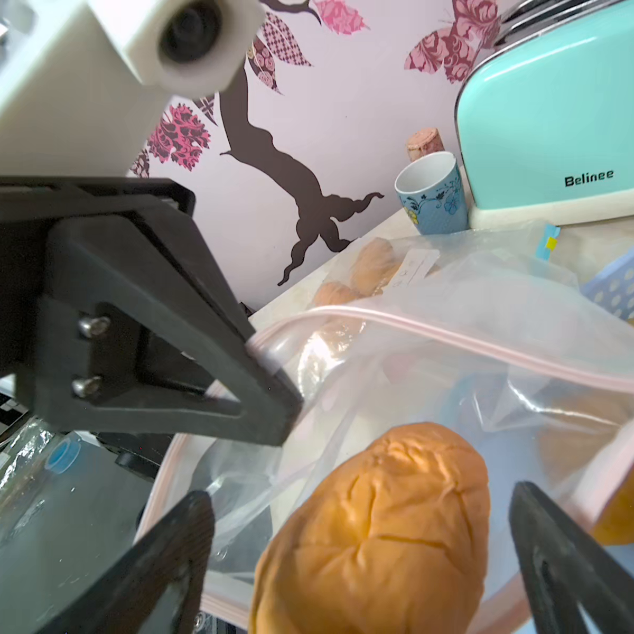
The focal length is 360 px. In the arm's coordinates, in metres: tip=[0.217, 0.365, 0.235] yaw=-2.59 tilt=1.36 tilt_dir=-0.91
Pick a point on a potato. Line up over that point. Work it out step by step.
Potato: at (372, 543)
Going straight down, the gripper lands at: (364, 507)
Gap right in the picture ≈ 0.002 m
Gap up in the picture ≈ -0.008 m
Picture right, in the arm's axes = (cos(yaw), sin(yaw)) = (cos(-2.59), sin(-2.59)) = (-0.852, -0.524)
Picture up, in the arm's axes = (-sin(yaw), cos(yaw)) = (0.524, -0.852)
Move = gap right × picture right + gap up × picture up = 0.002 × (-0.852, -0.524) + (-0.008) × (0.524, -0.852) = (-0.006, 0.006) m
New position = tip + move = (0.217, 0.365) + (-0.006, 0.006) = (0.211, 0.371) m
Distance to move = √((-0.006)² + 0.006²) = 0.008 m
Lined up already (within 0.02 m)? 0.008 < 0.02, so yes
